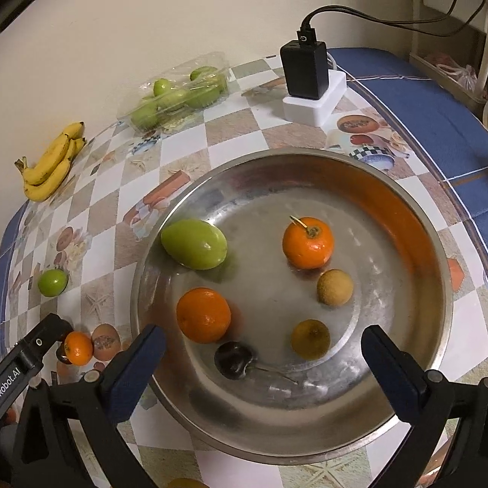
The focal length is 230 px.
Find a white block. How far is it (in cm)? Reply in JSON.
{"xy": [318, 111], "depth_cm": 21.2}
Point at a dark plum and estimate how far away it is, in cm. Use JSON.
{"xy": [233, 359], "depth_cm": 14.6}
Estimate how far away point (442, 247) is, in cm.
12.6
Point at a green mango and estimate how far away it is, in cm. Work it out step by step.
Position in the image: (193, 244)
Endpoints: (194, 218), (194, 269)
Apparent span = 269 - 218 = 51 px
Actual span ≈ 4.0 cm
Distance = focal length · actual span / apparent span = 230 · 4.0 / 51 = 18.0 cm
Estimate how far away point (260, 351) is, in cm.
16.2
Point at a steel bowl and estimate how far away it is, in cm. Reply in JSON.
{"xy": [425, 242], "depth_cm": 13.5}
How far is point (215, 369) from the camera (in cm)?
16.2
